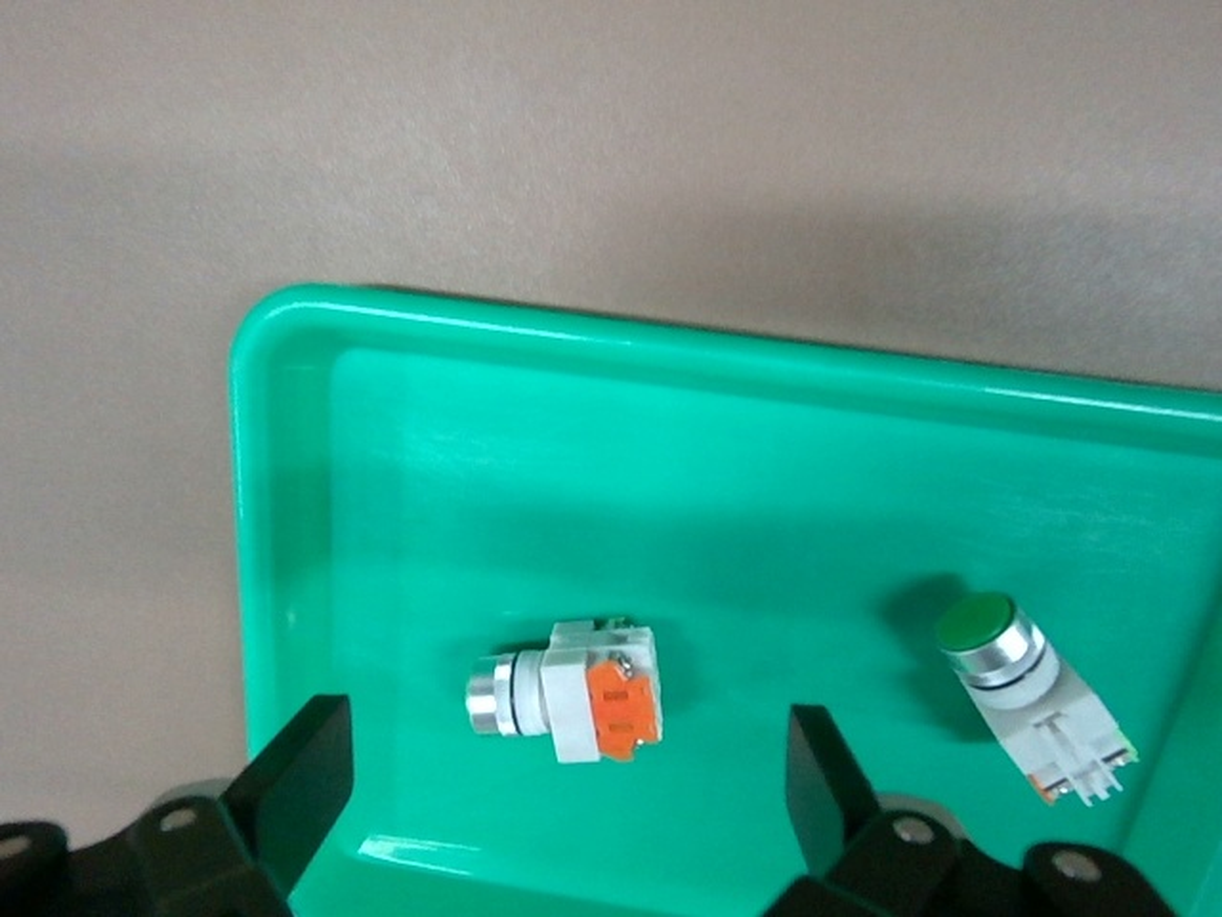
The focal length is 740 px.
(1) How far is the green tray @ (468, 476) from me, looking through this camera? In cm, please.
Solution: 24
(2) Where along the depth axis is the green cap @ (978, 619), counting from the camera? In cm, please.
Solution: 22
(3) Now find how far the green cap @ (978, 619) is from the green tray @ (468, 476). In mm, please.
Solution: 165
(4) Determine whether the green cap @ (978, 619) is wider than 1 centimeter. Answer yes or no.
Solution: Yes
